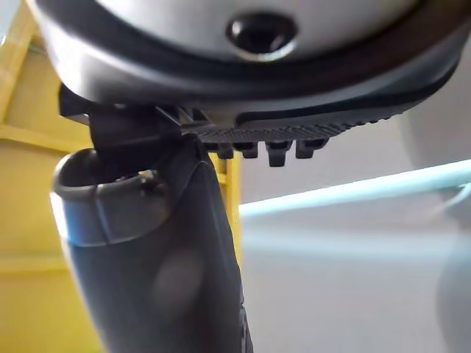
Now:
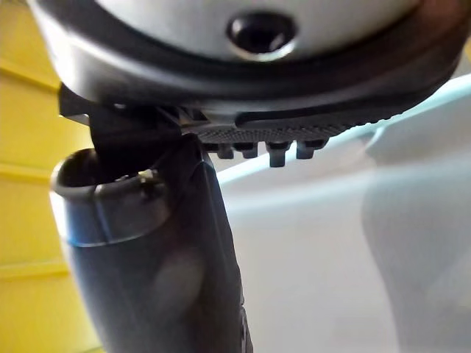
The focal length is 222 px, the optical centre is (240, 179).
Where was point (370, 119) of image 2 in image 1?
on the gripper
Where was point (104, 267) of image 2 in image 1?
on the gripper
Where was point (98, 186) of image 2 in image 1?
on the gripper
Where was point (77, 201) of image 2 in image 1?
on the gripper
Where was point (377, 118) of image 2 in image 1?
on the gripper
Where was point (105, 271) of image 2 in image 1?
on the gripper
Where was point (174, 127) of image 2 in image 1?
on the gripper
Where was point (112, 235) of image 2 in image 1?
on the gripper
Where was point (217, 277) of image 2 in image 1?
on the gripper
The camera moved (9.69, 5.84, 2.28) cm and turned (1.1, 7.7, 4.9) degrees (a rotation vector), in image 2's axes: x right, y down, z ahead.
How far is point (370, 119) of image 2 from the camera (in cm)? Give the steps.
Match in image 1: it moves with the camera, so can't triangulate
Estimated depth ≈ 6.6 cm
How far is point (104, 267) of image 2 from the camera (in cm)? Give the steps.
Match in image 1: it moves with the camera, so can't triangulate
Estimated depth ≈ 5.6 cm
